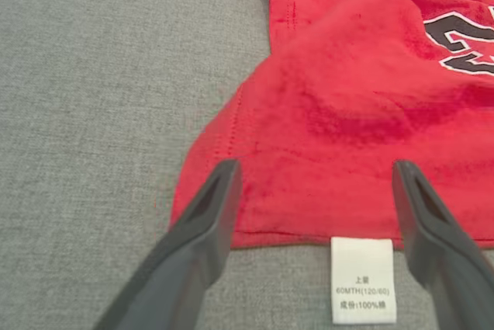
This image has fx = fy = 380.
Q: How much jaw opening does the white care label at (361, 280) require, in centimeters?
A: I'd say 2.6 centimeters.
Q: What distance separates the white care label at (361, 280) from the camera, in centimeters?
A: I'd say 14.6 centimeters.
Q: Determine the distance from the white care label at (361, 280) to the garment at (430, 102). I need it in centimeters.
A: My estimate is 10.6 centimeters.
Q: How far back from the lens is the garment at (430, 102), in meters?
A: Depth: 0.204 meters.
